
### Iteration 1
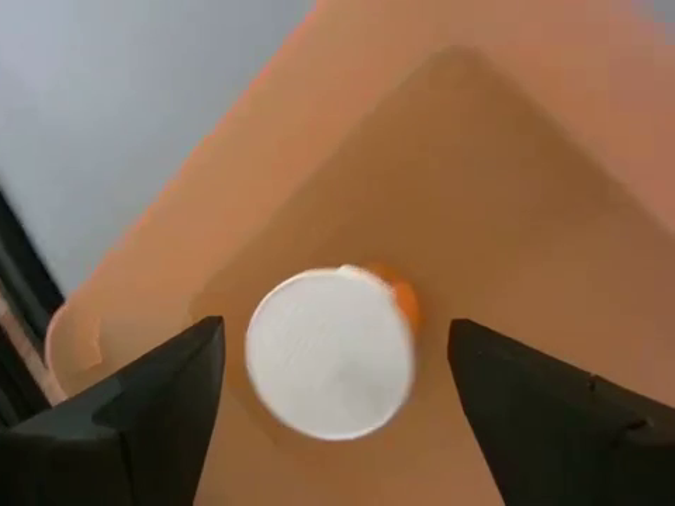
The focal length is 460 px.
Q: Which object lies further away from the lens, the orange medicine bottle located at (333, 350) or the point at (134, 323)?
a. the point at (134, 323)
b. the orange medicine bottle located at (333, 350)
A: a
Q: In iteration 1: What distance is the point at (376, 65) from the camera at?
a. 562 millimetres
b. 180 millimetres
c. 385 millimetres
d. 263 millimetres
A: b

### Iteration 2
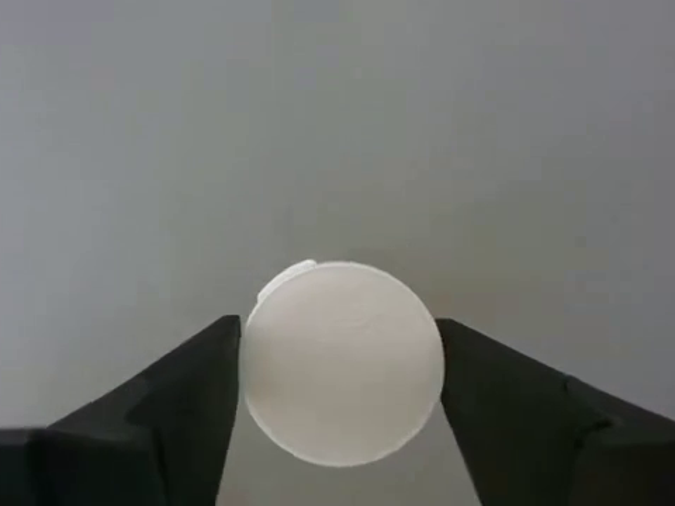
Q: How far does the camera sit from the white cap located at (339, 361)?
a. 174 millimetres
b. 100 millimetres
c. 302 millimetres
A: b
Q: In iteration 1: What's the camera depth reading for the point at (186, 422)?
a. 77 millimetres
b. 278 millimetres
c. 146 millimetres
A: a
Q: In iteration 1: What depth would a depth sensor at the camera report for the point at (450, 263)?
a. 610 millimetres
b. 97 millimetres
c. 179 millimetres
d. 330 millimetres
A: c
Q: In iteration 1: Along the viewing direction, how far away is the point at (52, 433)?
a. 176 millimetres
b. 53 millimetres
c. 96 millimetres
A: b
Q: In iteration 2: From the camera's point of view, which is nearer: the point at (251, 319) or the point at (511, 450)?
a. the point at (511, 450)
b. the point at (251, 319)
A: a
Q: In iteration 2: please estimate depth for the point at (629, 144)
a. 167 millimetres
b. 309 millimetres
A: a
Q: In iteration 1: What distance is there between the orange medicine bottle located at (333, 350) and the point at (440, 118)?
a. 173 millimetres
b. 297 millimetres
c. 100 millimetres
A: c
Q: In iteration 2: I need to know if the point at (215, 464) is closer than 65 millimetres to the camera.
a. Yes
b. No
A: b
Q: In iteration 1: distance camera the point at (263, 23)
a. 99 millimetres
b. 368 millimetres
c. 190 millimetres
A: c
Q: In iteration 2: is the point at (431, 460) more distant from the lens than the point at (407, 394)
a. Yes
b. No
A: a
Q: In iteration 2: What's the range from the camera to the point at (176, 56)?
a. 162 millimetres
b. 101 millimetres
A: a
